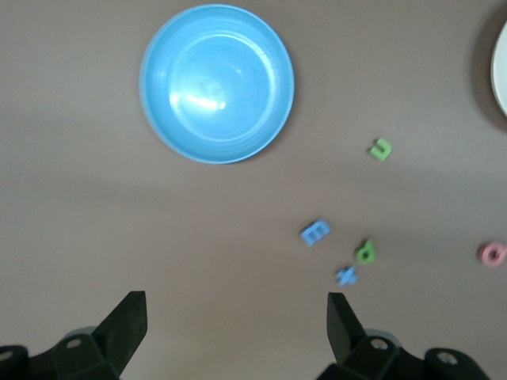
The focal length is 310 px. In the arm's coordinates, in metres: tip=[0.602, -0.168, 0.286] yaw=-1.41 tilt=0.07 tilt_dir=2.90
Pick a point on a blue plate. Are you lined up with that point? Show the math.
Blue plate: at (216, 83)
Going straight down, the gripper lands at: (254, 204)
Error right in the picture ≈ -0.048 m
Error up in the picture ≈ 0.171 m
Picture right, in the arm's axes = (cos(yaw), sin(yaw)) = (cos(-1.41), sin(-1.41)) = (0.160, -0.987)
Picture up, in the arm's axes = (-sin(yaw), cos(yaw)) = (0.987, 0.160)
Move = error right × picture right + error up × picture up = -0.048 × (0.160, -0.987) + 0.171 × (0.987, 0.160) = (0.161, 0.075) m
Goal = tip + move = (0.602, -0.168) + (0.161, 0.075) = (0.763, -0.093) m
Distance to move = √(0.161² + 0.075²) = 0.178 m
Lined up (within 0.02 m)? 0.178 ≥ 0.02, so no
